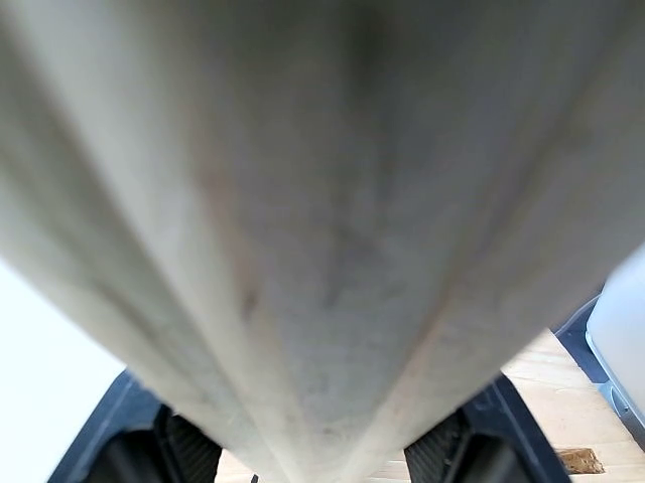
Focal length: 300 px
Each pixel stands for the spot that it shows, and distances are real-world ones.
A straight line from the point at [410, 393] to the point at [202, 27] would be 10 cm long.
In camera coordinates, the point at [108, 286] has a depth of 6 cm.
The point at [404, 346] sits 6 cm from the camera.
